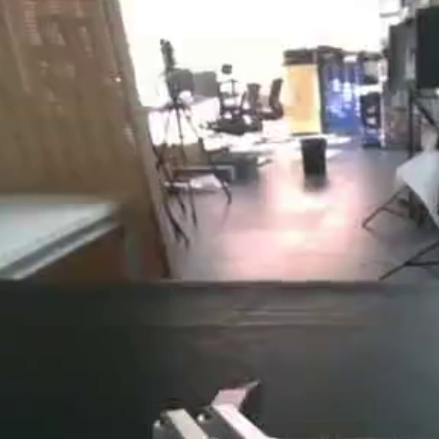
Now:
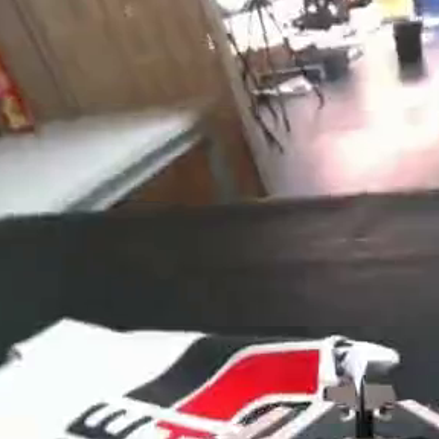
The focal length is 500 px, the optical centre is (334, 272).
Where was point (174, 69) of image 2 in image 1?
[96, 162]
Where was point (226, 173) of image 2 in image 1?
[135, 257]
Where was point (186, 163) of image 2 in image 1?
[102, 247]
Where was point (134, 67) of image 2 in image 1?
[58, 156]
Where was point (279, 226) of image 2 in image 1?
[184, 300]
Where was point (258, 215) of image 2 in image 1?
[167, 292]
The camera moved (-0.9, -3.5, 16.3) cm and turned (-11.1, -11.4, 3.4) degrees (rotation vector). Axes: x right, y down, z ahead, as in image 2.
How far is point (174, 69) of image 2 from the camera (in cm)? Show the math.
In image 1: (96, 162)
Lens distortion: small
Without the rotation = (96, 162) rotated by (11.1, 11.4, -3.4) degrees = (190, 78)
Shift in x = 190 - 174 = 16 px
Pixels from centre = 190 - 334 = -144 px
Depth = (focal length * move right - pixels from centre * move ahead) / shift = (500 * (-0.9) - (-144) * 16.3) / 16 = (-450 - (-2347.2)) / 16 = 1897.2 / 16 = 118.6 cm
